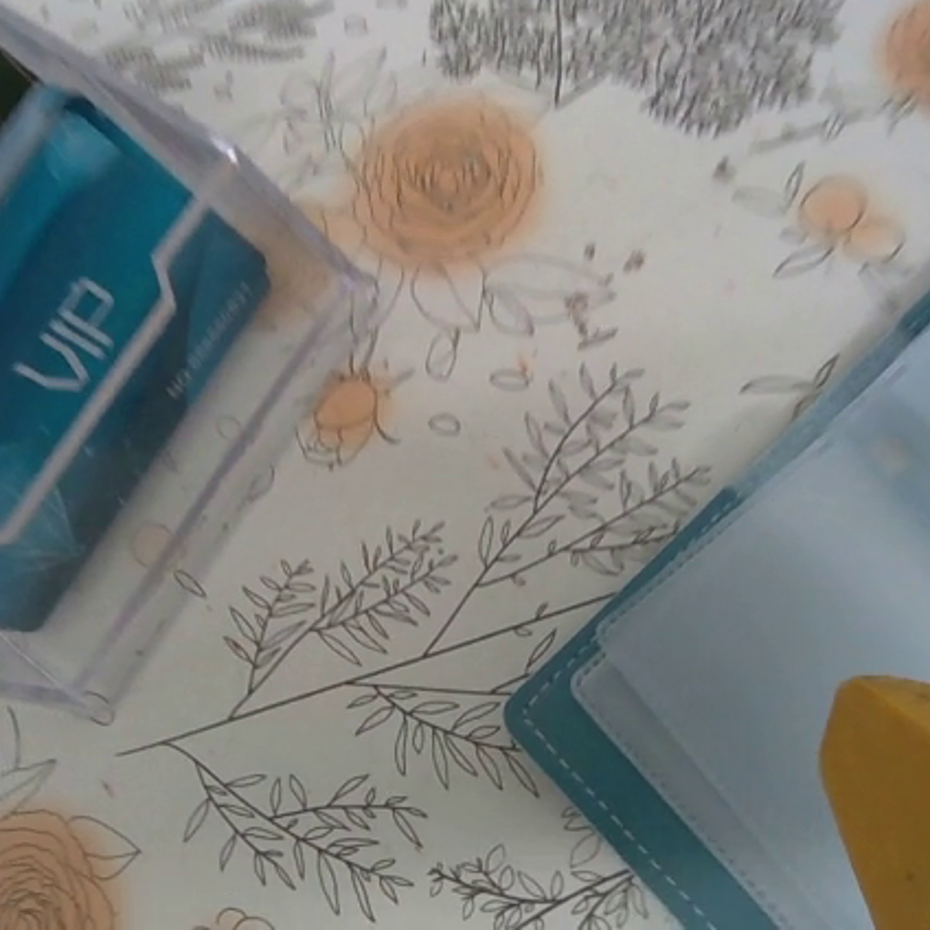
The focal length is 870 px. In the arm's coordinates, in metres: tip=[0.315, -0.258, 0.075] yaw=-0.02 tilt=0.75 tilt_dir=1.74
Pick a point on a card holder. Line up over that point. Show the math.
Card holder: at (909, 540)
Spot straight below the gripper: (473, 699)
Offset right in the picture: about 0.076 m
Offset up in the picture: about 0.025 m
Picture right, in the arm's axes = (cos(yaw), sin(yaw)) = (cos(-0.02), sin(-0.02)) = (1.000, -0.020)
Picture up, in the arm's axes = (-sin(yaw), cos(yaw)) = (0.020, 1.000)
Move = offset right * picture right + offset up * picture up = 0.076 * (1.000, -0.020) + 0.025 * (0.020, 1.000) = (0.076, 0.023) m
Goal = tip + move = (0.315, -0.258) + (0.076, 0.023) = (0.391, -0.235) m
Length of the move = sqrt(0.076^2 + 0.023^2) = 0.079 m
Lined up to begin with (within 0.02 m)? 0.079 >= 0.02, so no
